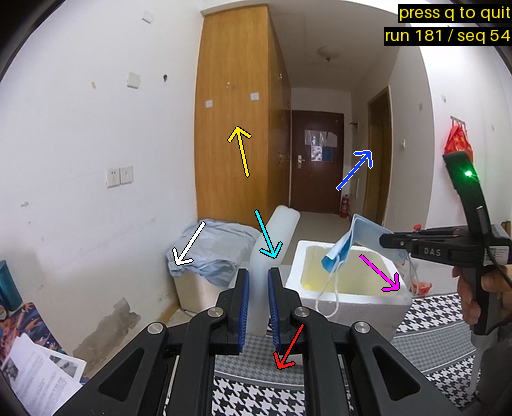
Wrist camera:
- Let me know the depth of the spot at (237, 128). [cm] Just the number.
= 131.7
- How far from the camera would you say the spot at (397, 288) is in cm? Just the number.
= 21.3
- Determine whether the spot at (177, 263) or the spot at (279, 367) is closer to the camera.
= spot at (279, 367)
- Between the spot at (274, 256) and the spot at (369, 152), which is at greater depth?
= spot at (369, 152)
